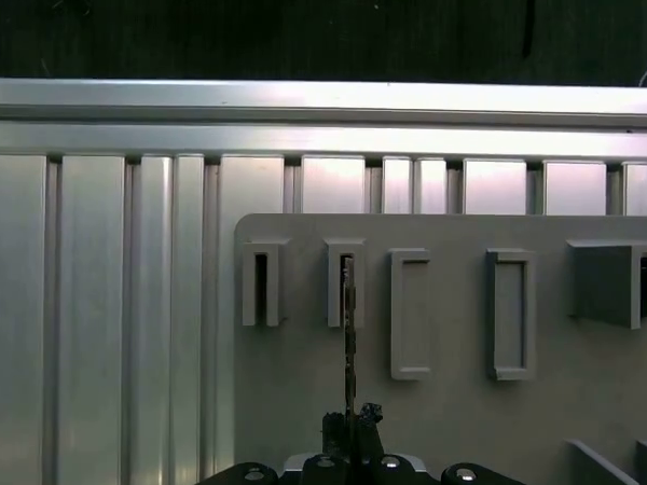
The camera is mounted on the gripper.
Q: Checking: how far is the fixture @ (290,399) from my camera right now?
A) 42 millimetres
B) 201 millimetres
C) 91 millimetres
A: B)
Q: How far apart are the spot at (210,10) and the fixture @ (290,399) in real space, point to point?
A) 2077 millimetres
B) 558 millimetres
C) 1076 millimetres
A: C)
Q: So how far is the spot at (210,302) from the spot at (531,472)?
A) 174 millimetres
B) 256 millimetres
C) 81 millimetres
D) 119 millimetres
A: A)
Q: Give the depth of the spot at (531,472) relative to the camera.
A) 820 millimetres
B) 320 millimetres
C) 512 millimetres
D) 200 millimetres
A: D)
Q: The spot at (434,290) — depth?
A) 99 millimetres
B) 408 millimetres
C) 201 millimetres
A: C)
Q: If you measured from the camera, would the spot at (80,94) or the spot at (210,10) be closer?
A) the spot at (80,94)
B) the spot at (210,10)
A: A)
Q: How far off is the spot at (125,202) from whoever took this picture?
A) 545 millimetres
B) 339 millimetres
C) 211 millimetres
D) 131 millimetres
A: C)
